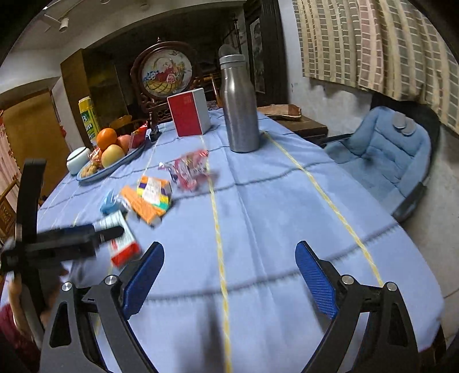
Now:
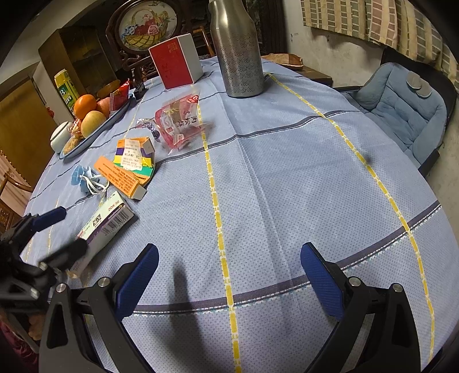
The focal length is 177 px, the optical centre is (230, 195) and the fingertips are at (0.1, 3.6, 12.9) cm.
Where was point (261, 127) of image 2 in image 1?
[253, 178]
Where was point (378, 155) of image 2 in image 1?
[341, 194]
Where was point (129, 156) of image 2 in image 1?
[150, 191]
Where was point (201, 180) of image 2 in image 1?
[207, 214]
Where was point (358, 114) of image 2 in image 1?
[331, 164]
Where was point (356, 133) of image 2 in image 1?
[325, 180]
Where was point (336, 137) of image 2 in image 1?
[308, 184]
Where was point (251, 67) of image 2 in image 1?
[250, 128]
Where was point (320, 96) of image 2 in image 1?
[302, 151]
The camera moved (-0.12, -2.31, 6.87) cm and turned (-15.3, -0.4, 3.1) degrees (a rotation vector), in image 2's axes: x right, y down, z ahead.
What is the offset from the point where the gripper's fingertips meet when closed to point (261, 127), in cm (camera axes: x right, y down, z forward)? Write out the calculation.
In image 1: (253, 178)
Lens distortion: small
Corrected for the turn = (253, 178) rotated by (15.3, 0.4, -3.1) degrees = (253, 126)
Shift in x = 253 − 261 = -8 px, too small to triangulate
Depth by eye ≈ 20.5 cm
Right of the camera ≈ 3.8 cm
Down from the camera ≈ -8.4 cm
Offset = (right, down, depth) − fingertips = (3.8, -8.4, 20.5) − (0.1, 3.6, 12.9) = (3.7, -12.0, 7.6) cm
If I closed now, would that point be between the fingertips? no
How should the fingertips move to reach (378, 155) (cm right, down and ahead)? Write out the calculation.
In image 1: (341, 194)
Lens distortion: too large to triangulate
Depth by eye ≈ 13.5 cm
Right of the camera ≈ 15.8 cm
Down from the camera ≈ -4.3 cm
Offset = (right, down, depth) − fingertips = (15.8, -4.3, 13.5) − (0.1, 3.6, 12.9) = (15.7, -7.9, 0.6) cm
If I closed now, would that point be between the fingertips? no
